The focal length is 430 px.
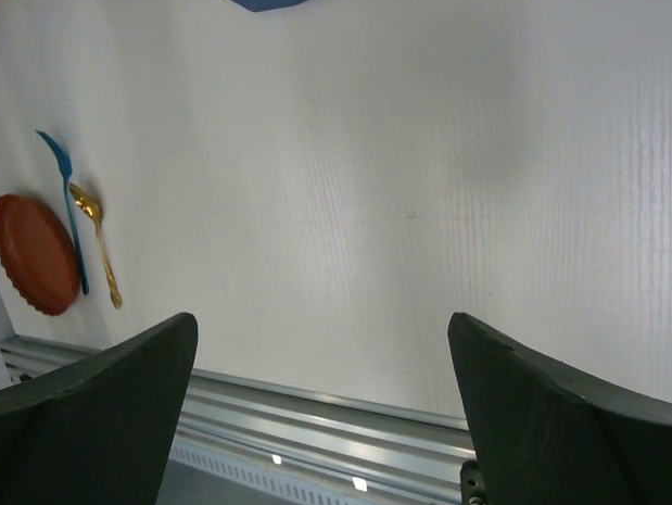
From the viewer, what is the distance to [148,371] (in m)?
0.107

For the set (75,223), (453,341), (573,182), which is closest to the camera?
(453,341)

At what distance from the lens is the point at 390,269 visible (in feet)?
1.101

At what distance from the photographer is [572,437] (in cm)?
7.5

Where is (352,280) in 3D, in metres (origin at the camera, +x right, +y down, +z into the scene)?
(0.014, 0.024, 0.356)

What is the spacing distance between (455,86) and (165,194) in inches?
11.77

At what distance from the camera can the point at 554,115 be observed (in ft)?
0.826

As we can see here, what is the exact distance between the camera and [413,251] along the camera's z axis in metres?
0.321

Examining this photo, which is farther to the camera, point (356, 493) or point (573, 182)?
point (356, 493)

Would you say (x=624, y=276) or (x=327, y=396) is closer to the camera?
(x=624, y=276)

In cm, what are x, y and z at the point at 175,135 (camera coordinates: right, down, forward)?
(-15.1, -11.0, 39.8)

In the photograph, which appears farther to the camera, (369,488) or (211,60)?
(369,488)

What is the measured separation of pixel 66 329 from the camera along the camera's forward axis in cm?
62.1

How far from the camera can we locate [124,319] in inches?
21.23

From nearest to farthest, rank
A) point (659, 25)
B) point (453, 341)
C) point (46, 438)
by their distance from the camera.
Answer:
1. point (46, 438)
2. point (453, 341)
3. point (659, 25)

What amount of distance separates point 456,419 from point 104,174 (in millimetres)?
437

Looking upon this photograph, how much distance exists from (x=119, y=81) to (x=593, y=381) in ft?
1.511

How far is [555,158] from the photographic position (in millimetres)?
258

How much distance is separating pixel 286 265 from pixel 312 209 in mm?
63

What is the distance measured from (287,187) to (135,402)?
27.2 cm

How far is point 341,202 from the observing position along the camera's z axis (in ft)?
1.107

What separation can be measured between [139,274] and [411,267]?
33.4 cm

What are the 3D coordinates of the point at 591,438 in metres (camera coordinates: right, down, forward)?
(0.042, 0.031, 0.070)
